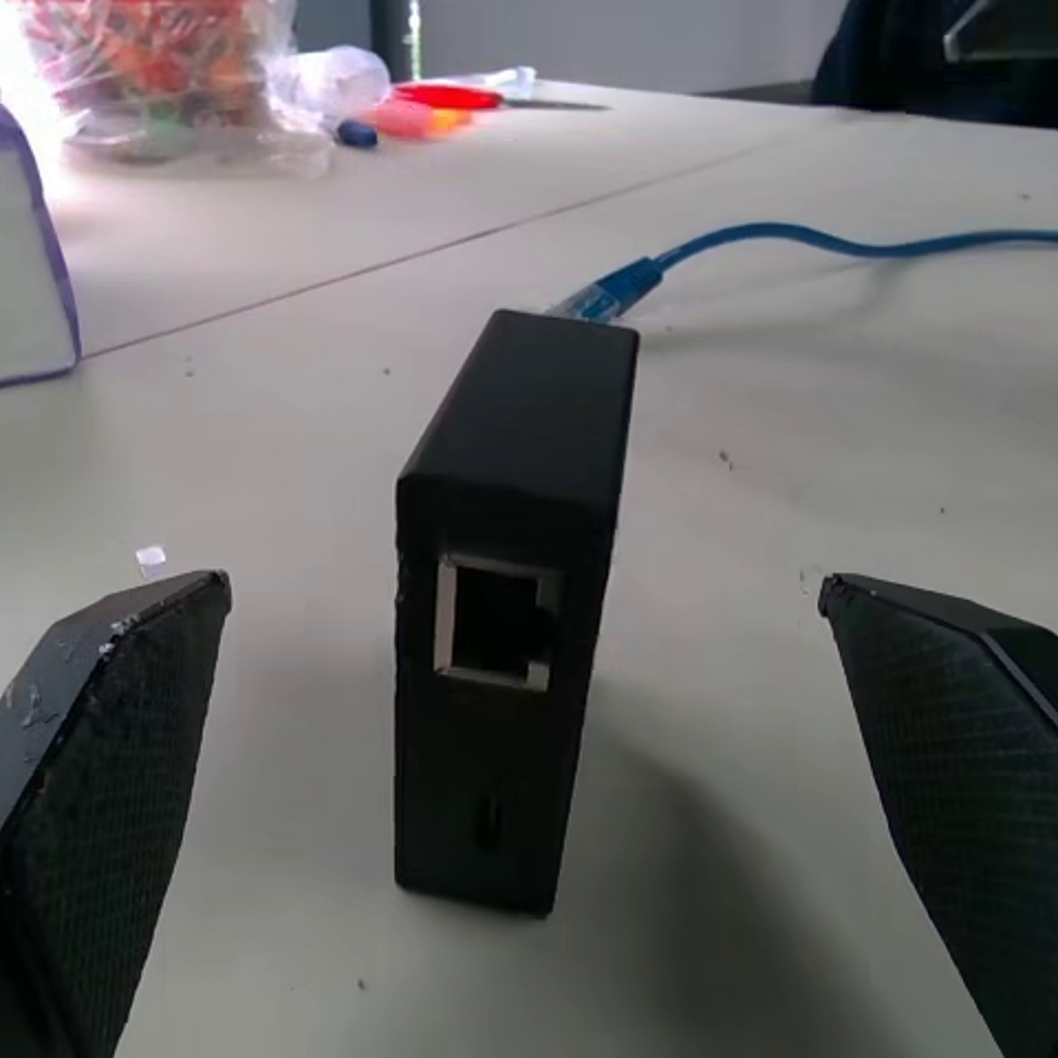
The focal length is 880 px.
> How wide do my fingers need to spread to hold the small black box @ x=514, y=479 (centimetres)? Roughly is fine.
2
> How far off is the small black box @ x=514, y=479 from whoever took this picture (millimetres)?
77
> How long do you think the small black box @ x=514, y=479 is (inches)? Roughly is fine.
3
